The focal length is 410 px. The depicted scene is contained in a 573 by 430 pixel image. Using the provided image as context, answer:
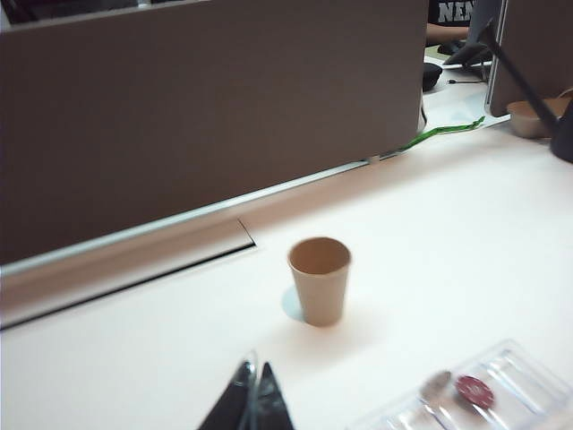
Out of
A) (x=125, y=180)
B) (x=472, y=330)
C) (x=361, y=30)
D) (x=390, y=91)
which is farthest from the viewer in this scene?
(x=390, y=91)

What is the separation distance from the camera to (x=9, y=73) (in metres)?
0.49

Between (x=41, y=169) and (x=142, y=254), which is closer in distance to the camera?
(x=41, y=169)

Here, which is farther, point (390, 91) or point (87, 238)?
point (390, 91)

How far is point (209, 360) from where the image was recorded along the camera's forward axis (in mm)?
474

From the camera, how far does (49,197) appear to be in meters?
0.59

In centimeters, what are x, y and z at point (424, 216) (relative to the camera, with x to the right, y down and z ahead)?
(21.7, 0.1, 67.7)

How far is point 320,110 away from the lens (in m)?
0.71

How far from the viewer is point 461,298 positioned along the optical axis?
20.49 inches

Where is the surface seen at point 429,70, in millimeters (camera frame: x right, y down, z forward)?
(386, -417, 1167)

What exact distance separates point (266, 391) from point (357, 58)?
2.251 ft

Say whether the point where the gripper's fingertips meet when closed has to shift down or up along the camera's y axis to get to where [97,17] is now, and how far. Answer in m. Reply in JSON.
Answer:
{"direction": "up", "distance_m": 0.283}

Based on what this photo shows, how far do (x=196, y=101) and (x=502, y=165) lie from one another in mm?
589

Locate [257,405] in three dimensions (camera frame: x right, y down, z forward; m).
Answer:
(-0.008, 0.039, 0.083)

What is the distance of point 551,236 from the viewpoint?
1.989ft

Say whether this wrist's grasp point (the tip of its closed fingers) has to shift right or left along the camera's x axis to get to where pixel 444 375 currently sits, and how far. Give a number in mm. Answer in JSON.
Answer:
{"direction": "right", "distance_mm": 158}

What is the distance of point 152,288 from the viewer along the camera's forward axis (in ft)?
1.92

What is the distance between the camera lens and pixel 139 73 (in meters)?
0.56

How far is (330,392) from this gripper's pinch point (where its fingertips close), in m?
0.37

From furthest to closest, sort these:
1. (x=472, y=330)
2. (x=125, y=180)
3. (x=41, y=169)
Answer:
(x=125, y=180), (x=41, y=169), (x=472, y=330)

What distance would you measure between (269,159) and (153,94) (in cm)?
21.9

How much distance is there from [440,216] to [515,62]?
44.8cm

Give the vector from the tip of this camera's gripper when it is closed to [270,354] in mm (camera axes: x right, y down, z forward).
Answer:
(-18, 123, 378)

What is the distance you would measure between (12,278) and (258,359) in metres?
0.43

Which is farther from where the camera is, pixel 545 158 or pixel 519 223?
pixel 545 158

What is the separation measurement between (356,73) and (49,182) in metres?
0.51

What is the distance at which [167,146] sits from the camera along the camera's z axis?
2.053ft
